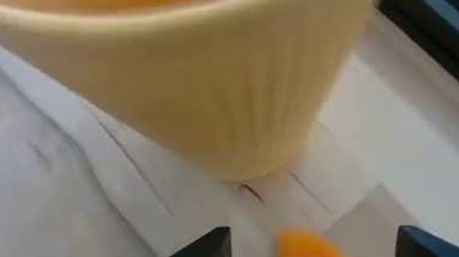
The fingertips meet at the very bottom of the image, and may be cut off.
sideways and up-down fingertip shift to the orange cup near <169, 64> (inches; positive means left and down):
(+1, -2)
